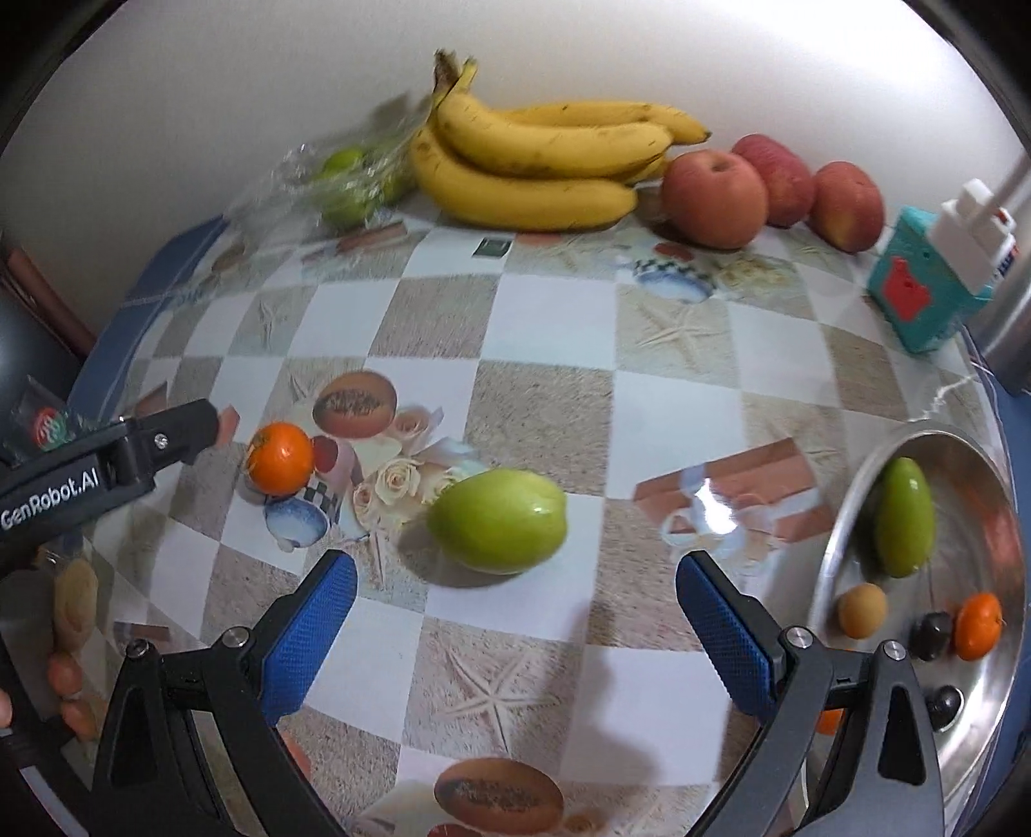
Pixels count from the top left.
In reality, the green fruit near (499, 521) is 0.051 m wide.
